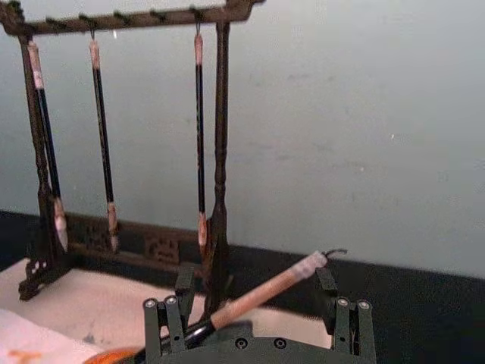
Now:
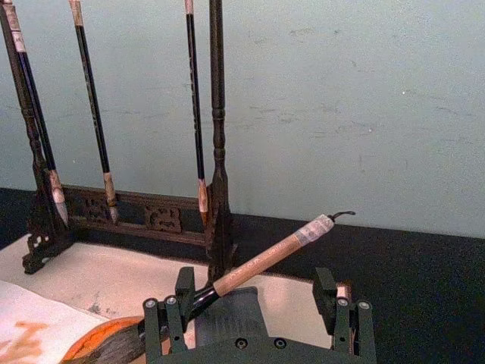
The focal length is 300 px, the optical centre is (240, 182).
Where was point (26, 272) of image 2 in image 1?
[21, 298]
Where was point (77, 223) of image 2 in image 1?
[76, 250]
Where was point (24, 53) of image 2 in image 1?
[42, 90]
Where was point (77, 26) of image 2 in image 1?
[94, 69]
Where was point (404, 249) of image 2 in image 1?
[395, 285]
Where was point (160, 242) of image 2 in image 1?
[156, 271]
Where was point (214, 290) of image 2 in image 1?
[209, 323]
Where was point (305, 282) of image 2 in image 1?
[299, 316]
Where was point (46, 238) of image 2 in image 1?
[44, 264]
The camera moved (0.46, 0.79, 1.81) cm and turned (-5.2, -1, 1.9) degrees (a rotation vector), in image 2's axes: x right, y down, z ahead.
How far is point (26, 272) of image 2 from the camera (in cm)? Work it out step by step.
Match in image 1: (21, 298)
Lens distortion: small
Without the rotation = (21, 298) rotated by (5.2, 1, -1.9) degrees = (39, 273)
Parallax in x = 39 − 26 = 13 px
Pixels from centre = 39 − 240 = -201 px
Depth = (focal length × move right − pixels from centre × move ahead) / parallax = (300 × 0.46 − (-201) × 1.81) / 13 = (138 − (-363.81)) / 13 = 501.81 / 13 = 38.6 cm
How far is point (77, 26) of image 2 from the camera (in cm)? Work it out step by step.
Match in image 1: (94, 69)
Lens distortion: small
Without the rotation = (94, 69) rotated by (5.2, 1, -1.9) degrees = (91, 43)
Parallax in y = 43 − 26 = 17 px
Pixels from centre = 43 − 182 = -139 px
Depth = (focal length × move down − pixels from centre × move ahead) / parallax = (300 × 0.79 − (-139) × 1.81) / 17 = (237 − (-251.59)) / 17 = 488.59 / 17 = 28.7 cm
